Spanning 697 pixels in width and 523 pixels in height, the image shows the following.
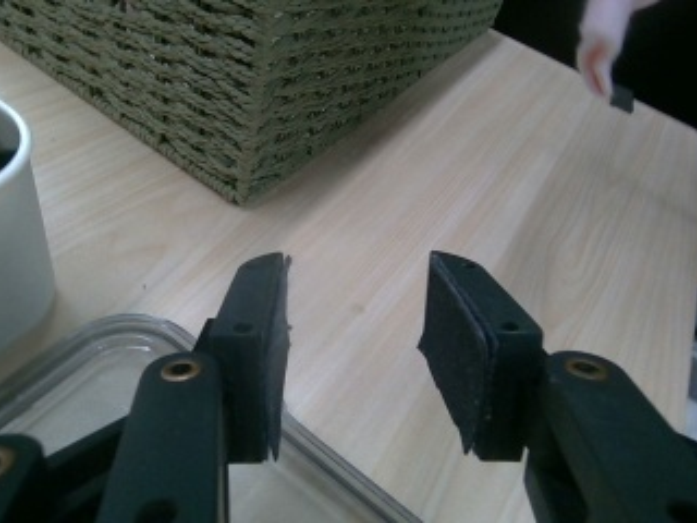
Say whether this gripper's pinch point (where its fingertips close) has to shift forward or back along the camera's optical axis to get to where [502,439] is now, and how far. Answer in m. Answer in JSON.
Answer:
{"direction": "back", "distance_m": 0.037}

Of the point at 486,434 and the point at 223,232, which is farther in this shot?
the point at 223,232

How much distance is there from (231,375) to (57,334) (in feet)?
0.44

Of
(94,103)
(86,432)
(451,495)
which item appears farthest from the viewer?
(94,103)

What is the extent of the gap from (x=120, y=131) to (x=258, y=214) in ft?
0.30

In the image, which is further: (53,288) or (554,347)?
(554,347)

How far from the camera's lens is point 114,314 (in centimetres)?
18.0

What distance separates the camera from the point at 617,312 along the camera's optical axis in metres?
0.27

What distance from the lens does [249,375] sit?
75 millimetres

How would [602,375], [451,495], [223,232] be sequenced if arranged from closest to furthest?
[602,375]
[451,495]
[223,232]

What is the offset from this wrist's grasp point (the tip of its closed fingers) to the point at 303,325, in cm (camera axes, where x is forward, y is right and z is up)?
(9.2, -2.1, -2.1)

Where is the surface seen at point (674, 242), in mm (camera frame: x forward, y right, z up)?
(325, 212, 12)

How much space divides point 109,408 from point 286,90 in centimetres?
14.9

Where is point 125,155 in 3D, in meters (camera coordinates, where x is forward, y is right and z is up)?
(0.240, -0.118, 0.056)

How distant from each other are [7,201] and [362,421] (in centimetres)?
14.2

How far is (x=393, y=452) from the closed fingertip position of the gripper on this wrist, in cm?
9.5

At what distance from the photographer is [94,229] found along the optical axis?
206 mm

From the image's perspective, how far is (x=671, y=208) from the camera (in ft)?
1.15

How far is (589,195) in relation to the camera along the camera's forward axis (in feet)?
1.10

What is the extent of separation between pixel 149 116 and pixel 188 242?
74 mm

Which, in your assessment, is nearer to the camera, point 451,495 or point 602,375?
point 602,375

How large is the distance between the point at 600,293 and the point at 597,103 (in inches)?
9.52

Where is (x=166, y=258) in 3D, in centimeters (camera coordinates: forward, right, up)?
(20.8, -8.2, 0.2)

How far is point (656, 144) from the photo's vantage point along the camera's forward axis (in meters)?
0.41

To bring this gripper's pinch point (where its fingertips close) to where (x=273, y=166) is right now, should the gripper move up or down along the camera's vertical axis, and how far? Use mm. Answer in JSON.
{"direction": "up", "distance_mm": 56}

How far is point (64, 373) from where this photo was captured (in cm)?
16.1

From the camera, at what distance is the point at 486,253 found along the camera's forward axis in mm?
267
